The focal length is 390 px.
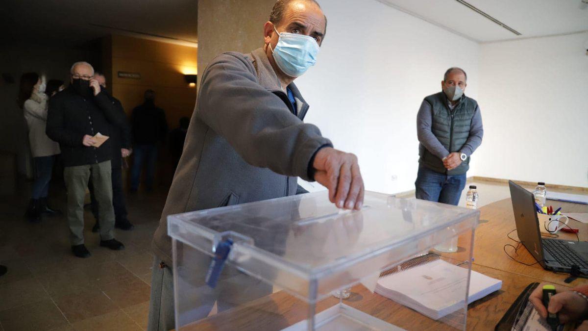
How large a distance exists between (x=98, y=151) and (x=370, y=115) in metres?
3.68

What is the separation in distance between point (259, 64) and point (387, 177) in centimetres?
530

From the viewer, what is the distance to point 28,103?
4293 mm

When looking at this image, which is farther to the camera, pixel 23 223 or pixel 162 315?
pixel 23 223

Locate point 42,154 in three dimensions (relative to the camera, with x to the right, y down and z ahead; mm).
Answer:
(-2847, -122, 4375)

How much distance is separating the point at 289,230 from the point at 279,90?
19.6 inches

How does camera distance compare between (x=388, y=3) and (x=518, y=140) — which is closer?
(x=388, y=3)

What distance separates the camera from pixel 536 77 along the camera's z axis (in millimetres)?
7938

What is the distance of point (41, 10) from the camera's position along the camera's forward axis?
5.48m

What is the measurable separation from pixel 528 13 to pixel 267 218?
7183 millimetres

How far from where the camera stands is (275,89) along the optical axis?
1088 mm

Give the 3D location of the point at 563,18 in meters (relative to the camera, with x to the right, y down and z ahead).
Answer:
(4.50, -2.45, 6.43)

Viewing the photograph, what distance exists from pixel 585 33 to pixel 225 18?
703 cm

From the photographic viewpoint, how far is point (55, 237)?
3941 millimetres

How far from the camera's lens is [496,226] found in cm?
201

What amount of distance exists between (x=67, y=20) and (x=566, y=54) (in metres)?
9.03

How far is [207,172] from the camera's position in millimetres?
1018

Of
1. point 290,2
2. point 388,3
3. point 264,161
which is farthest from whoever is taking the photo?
point 388,3

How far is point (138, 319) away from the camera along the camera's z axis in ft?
7.89

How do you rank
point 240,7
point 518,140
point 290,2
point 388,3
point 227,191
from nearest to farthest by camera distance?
1. point 227,191
2. point 290,2
3. point 240,7
4. point 388,3
5. point 518,140

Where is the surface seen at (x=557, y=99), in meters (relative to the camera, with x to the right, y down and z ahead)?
(5.26, -1.31, 7.69)

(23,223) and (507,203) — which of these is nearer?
(507,203)

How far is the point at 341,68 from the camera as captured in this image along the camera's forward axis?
4.95 m
